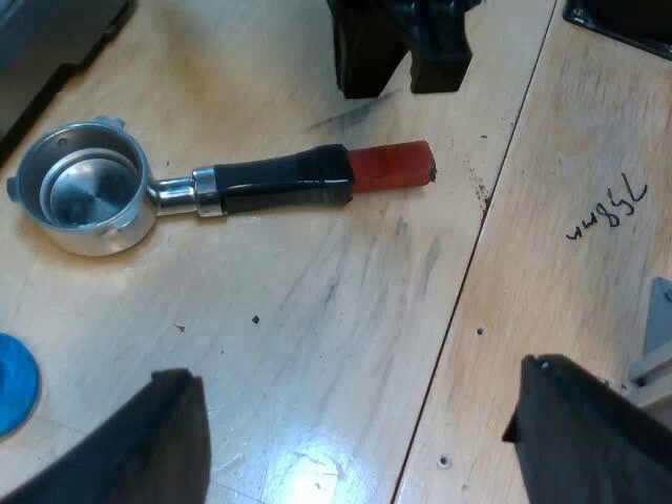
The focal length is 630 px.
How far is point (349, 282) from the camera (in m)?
0.34
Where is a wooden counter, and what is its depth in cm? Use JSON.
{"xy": [347, 315], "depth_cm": 32.7}
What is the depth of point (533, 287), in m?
0.35
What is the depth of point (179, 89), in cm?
37.8
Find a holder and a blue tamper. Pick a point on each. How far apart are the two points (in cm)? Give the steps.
Holder: pixel (226, 184), depth ≈ 32.6 cm
Blue tamper: pixel (13, 383), depth ≈ 27.7 cm
Difference across the image ≈ 12.4 cm
Depth difference = 32.6 − 27.7 = 4.9 cm
Straight-line distance = √(difference across the image² + depth difference²) = √(12.4² + 4.9²) = 13.3 cm
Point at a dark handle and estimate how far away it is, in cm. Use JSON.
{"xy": [275, 181], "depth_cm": 32.9}
